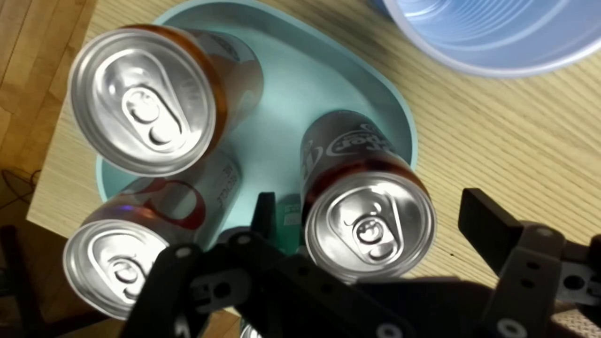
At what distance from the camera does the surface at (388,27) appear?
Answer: Looks like 0.214 m.
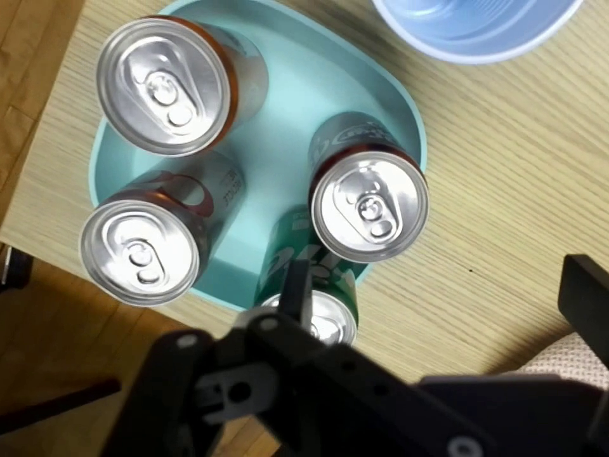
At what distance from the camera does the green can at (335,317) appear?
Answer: Looks like 0.235 m.
